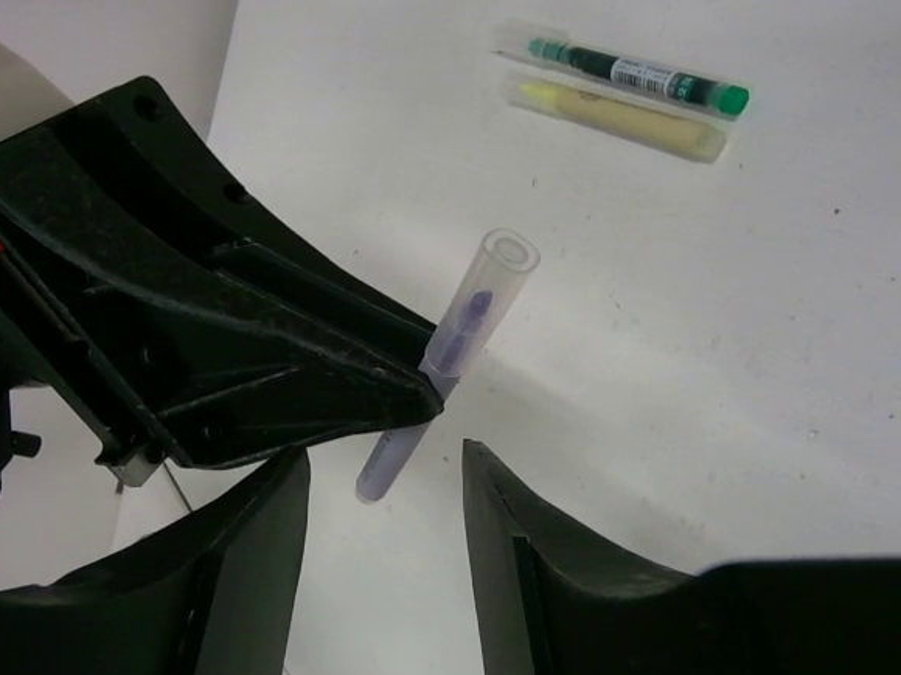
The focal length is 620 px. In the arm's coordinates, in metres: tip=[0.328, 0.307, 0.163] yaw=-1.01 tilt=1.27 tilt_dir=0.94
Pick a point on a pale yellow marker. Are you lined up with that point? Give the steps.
Pale yellow marker: pixel (622, 123)
Going straight down, the gripper lands at: (667, 473)
Error right in the picture ≈ 0.002 m
Error up in the picture ≈ 0.145 m
Picture right, in the arm's axes = (cos(yaw), sin(yaw)) = (cos(-1.01), sin(-1.01)) = (0.532, -0.847)
Picture up, in the arm's axes = (-sin(yaw), cos(yaw)) = (0.847, 0.532)
Move = error right · picture right + error up · picture up = 0.002 · (0.532, -0.847) + 0.145 · (0.847, 0.532) = (0.124, 0.075) m
Goal = tip + move = (0.328, 0.307) + (0.124, 0.075) = (0.452, 0.382) m
Distance to move = √(0.124² + 0.075²) = 0.145 m
Lined up (within 0.02 m)? 0.145 ≥ 0.02, so no
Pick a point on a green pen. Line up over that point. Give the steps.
Green pen: pixel (637, 73)
Going straight down, the gripper lands at: (667, 473)
Error right in the picture ≈ 0.016 m (measured parallel to the ground, though from here the point appears left of the landing spot)
Error up in the picture ≈ 0.157 m
Picture right, in the arm's axes = (cos(yaw), sin(yaw)) = (cos(-1.01), sin(-1.01)) = (0.532, -0.847)
Picture up, in the arm's axes = (-sin(yaw), cos(yaw)) = (0.847, 0.532)
Move = error right · picture right + error up · picture up = 0.016 · (0.532, -0.847) + 0.157 · (0.847, 0.532) = (0.141, 0.070) m
Goal = tip + move = (0.328, 0.307) + (0.141, 0.070) = (0.469, 0.377) m
Distance to move = √(0.141² + 0.070²) = 0.157 m
Lined up before moving (within 0.02 m)? 0.157 ≥ 0.02, so no
